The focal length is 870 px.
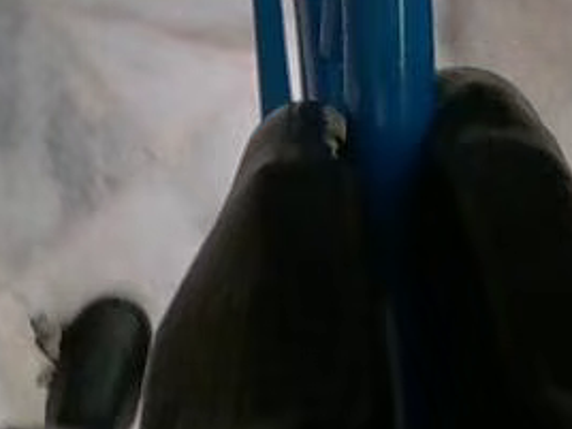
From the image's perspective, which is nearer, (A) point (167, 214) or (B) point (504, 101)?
(B) point (504, 101)

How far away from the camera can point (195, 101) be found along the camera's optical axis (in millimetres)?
678

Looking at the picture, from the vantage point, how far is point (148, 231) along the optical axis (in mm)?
684

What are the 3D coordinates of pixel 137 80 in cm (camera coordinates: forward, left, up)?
(67.2, 11.7, 10.5)

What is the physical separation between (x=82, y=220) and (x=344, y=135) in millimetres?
622

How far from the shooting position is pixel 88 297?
2.246ft

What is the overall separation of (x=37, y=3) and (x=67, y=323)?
25.1cm

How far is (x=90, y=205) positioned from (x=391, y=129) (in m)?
0.623

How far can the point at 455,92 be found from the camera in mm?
79

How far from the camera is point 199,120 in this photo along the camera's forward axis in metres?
0.680

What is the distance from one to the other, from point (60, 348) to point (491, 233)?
0.638 meters

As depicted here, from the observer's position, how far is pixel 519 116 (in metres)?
0.076

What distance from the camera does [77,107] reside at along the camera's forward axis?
670 millimetres

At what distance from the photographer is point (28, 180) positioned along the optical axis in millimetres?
672

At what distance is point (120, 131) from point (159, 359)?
62.4 cm

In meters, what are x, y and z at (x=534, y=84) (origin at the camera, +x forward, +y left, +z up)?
(0.715, -0.204, 0.107)

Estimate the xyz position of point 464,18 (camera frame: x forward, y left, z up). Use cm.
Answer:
(70.4, -14.6, 16.0)

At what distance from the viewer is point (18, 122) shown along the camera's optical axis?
66.6cm

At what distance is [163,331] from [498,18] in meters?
0.686
